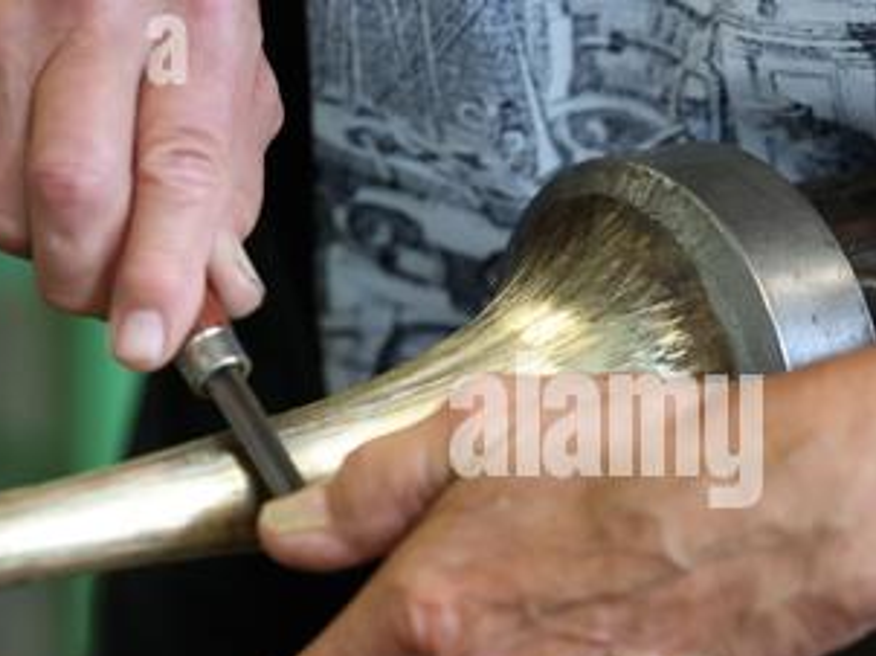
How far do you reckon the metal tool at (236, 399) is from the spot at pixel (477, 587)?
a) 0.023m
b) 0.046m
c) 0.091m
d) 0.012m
c)
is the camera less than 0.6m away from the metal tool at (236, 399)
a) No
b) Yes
a)
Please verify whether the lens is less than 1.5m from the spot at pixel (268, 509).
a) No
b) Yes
b)
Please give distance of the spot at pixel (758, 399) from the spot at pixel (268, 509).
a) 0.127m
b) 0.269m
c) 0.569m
a)
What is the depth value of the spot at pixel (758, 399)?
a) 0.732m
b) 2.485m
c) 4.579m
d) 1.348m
a)
